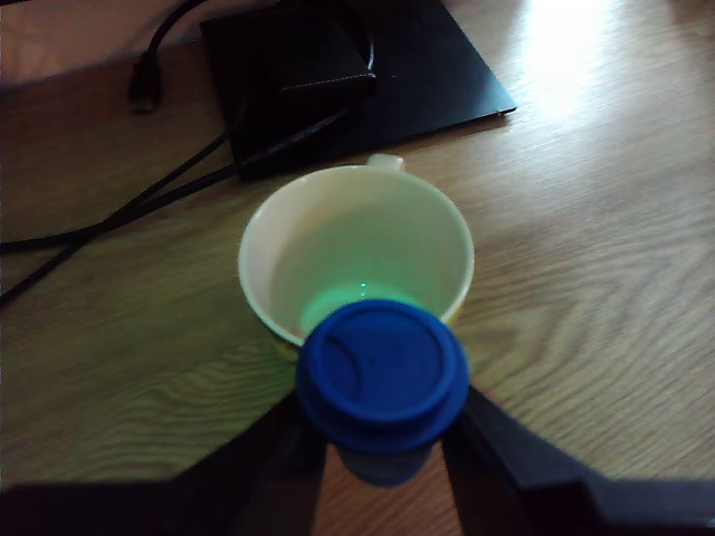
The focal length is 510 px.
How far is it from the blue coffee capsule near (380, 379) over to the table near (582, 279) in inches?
7.7in.

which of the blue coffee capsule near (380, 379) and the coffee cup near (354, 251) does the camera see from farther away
The coffee cup.

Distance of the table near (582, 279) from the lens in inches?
10.0in.

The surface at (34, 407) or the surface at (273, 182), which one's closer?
The surface at (34, 407).

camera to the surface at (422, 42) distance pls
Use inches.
14.1in.

